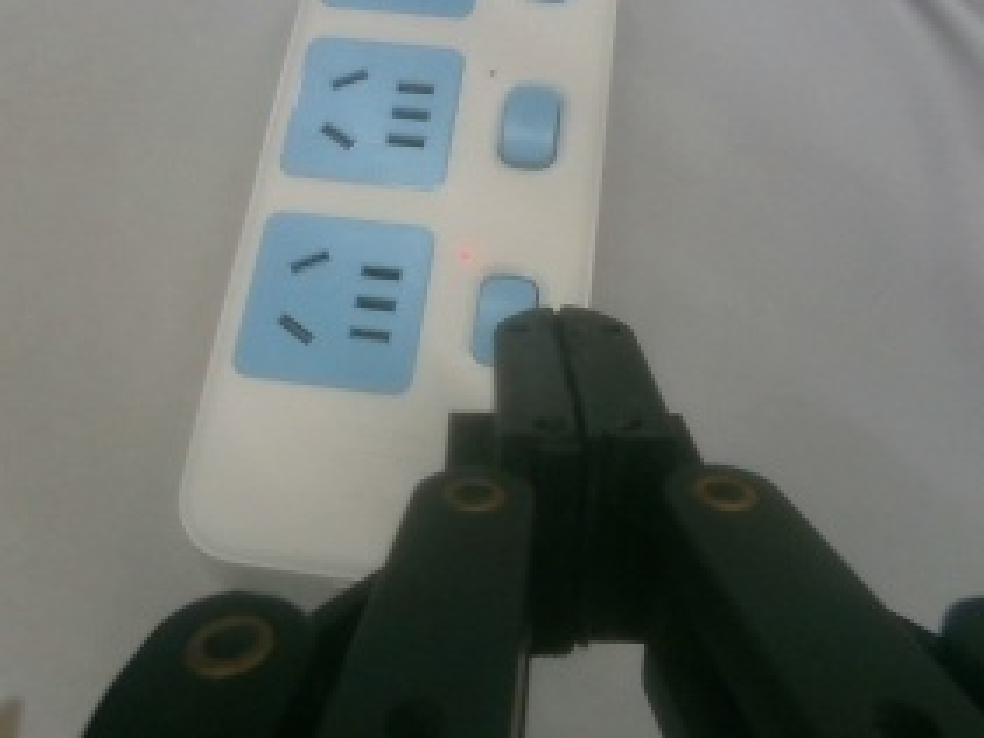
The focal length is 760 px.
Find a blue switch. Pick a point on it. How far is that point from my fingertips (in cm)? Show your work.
Where the fingertips would meet: pixel (549, 362), depth ≈ 11.2 cm
Blue switch: pixel (534, 103), depth ≈ 15.8 cm
Ahead = object depth − fingertip depth = 15.8 − 11.2 = 4.6 cm
Right of the fingertips ≈ 0.1 cm
Down from the fingertips ≈ -5.1 cm
Straight-line distance = √(ahead² + right² + down²) = √(4.6² + 0.1² + (-5.1)²) = 6.9 cm
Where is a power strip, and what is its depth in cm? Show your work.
Location: (421, 222)
Edges: (256, 189), (589, 271)
Apparent size = √((589 − 256)² + (271 − 189)²) = 343 px
Actual size ≈ 6.9 cm
Distance from the camera = focal length × actual size ÷ apparent size = 760 × 6.9 ÷ 343 = 15.3 cm
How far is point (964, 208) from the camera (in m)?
0.183
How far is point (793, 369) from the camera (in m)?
0.171
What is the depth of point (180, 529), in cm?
16.2
